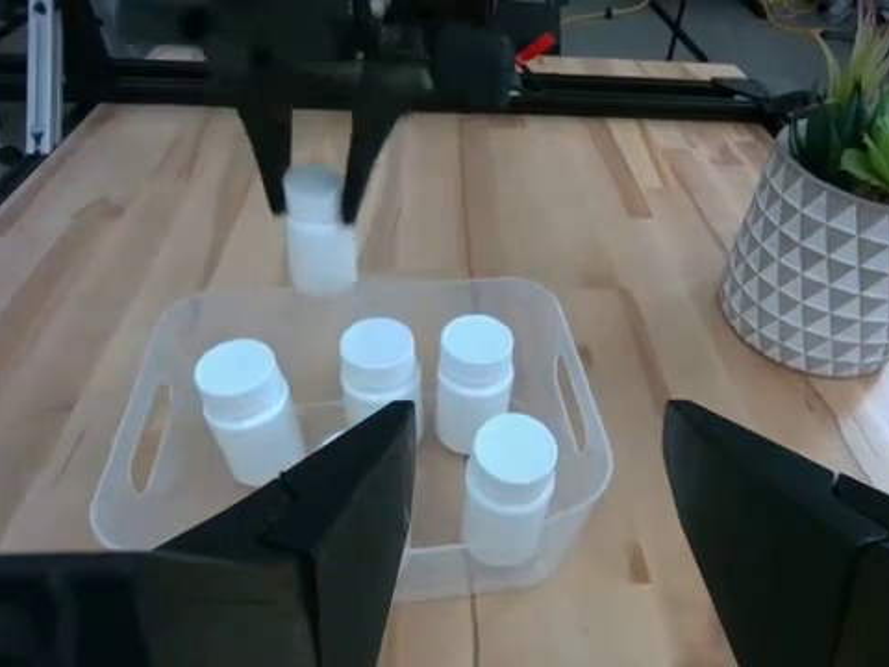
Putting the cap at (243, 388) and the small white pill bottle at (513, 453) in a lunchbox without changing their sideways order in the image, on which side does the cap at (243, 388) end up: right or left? Left
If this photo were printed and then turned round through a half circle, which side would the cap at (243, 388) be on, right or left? Right
